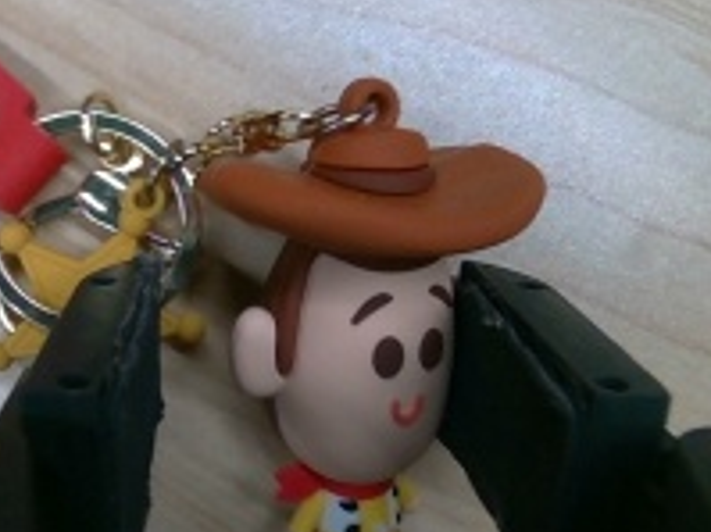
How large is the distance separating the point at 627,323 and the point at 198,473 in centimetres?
7.0

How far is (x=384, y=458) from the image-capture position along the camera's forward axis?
9.1 centimetres

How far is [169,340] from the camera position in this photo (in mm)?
111

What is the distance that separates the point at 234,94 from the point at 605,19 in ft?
0.19

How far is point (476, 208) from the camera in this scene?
0.08 meters

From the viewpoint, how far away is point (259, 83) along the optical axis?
0.368 feet

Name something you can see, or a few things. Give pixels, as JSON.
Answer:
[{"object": "yellow star charm", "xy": [69, 283]}, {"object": "metal ring", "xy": [83, 226]}]

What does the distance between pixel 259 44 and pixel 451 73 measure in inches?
1.13

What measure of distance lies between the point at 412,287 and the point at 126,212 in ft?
0.14

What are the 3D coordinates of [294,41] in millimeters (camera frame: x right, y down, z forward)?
(-9, -32, 113)

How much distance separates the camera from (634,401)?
72mm

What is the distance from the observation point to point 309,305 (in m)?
0.09

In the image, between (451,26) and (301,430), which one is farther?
(451,26)

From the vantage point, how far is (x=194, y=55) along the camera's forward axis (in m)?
0.11

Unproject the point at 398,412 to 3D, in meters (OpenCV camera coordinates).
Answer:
(0.005, 0.017, 0.088)

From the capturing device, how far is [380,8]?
11.6cm

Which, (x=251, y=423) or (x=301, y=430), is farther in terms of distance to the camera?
(x=251, y=423)
